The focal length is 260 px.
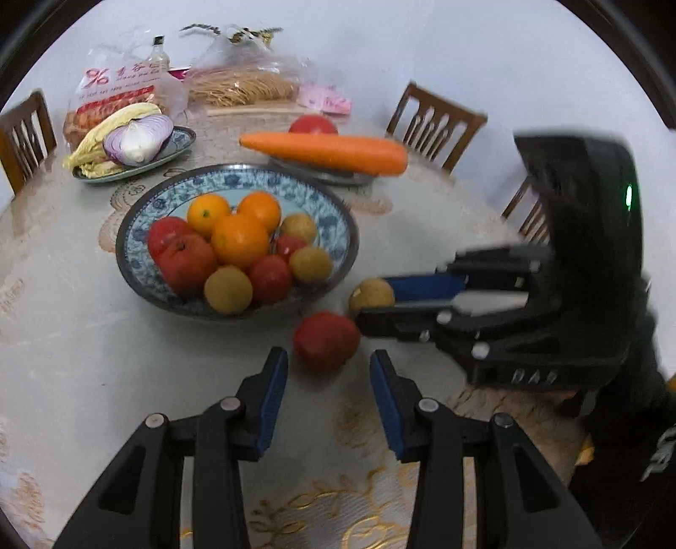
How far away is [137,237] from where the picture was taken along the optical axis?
0.144 m

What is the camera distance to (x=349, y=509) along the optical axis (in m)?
0.087

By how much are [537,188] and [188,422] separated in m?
0.200

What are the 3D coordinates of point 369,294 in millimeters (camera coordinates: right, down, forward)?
(24, 3, 145)

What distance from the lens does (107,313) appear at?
11.5 cm

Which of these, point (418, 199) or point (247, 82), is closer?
point (418, 199)

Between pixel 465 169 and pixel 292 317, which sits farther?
pixel 465 169

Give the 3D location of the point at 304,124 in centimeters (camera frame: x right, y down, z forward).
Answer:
(-2.8, -19.7, 26.5)

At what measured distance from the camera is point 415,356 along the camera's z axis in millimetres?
152

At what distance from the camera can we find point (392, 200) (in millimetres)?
285

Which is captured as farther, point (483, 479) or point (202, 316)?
point (202, 316)

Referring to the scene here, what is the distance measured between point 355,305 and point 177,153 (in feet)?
0.833

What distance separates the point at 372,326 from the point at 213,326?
0.087 meters

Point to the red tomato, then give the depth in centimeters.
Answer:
[326, 339], 11.6 centimeters

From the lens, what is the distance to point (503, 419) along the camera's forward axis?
62mm

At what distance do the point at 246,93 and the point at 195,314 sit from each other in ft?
1.849

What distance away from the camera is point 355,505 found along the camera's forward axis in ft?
0.290

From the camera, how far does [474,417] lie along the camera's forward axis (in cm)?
13.0
